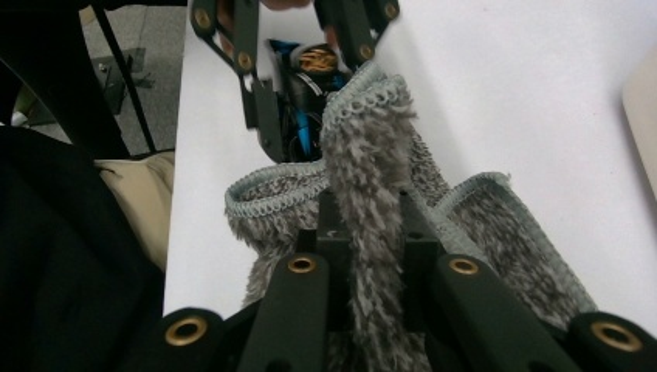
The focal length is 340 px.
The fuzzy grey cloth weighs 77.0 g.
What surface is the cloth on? A white tabletop
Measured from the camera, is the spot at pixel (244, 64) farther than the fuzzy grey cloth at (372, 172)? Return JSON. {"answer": true}
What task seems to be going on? Two grippers seem to be handling or folding a fuzzy grey cloth.
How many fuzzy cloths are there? One
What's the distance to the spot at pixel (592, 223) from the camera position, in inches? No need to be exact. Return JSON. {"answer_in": 7}
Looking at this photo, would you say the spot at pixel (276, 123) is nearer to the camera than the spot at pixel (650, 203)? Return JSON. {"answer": true}
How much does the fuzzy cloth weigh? 77.0 g
